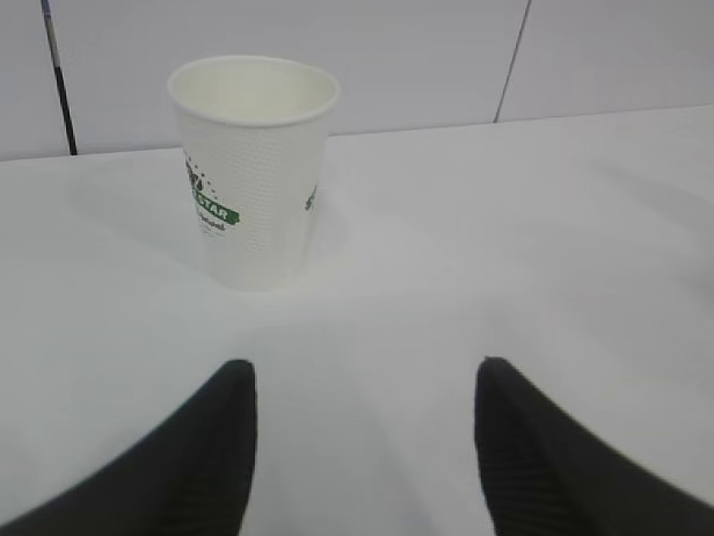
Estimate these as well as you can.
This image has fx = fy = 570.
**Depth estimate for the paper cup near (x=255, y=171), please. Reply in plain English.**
The paper cup near (x=255, y=171) appears at a camera distance of 27.9 cm.

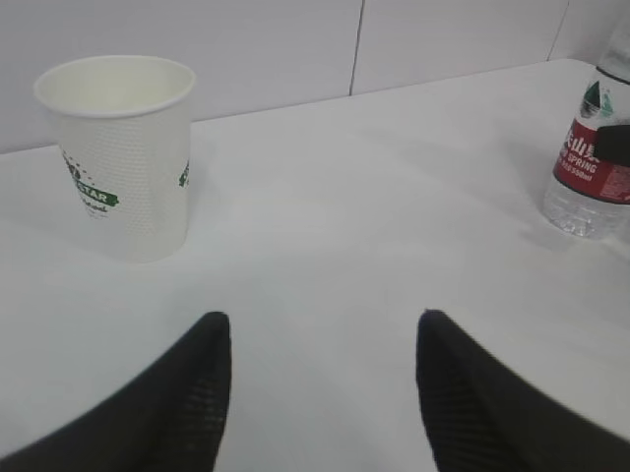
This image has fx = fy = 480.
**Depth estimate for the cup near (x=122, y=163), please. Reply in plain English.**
The cup near (x=122, y=163) appears at a camera distance of 27.3 cm.

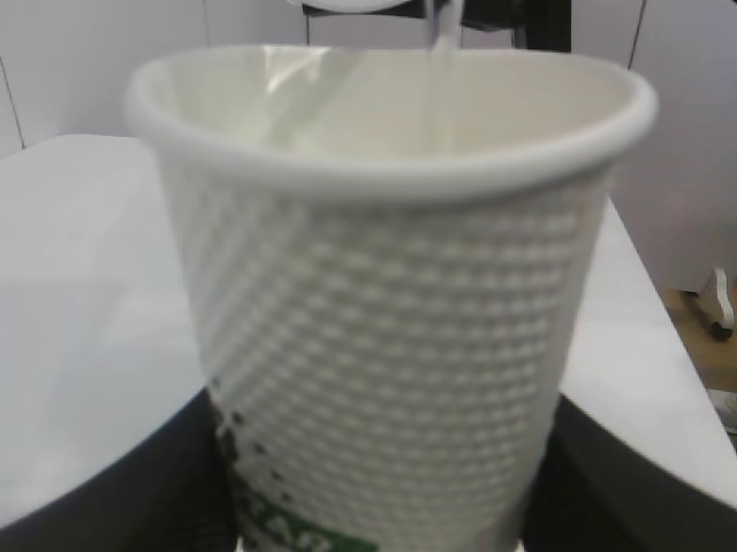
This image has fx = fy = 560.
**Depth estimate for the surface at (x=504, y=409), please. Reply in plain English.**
The surface at (x=504, y=409) appears at a camera distance of 7.2 cm.

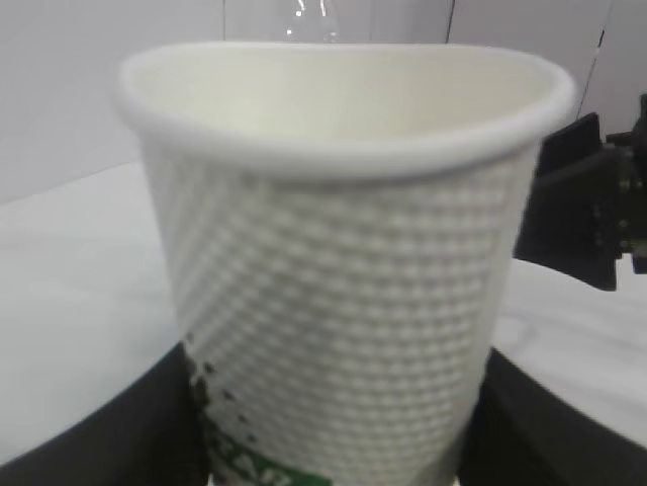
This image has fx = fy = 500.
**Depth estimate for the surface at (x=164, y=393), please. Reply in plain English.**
The surface at (x=164, y=393) appears at a camera distance of 8.5 cm.

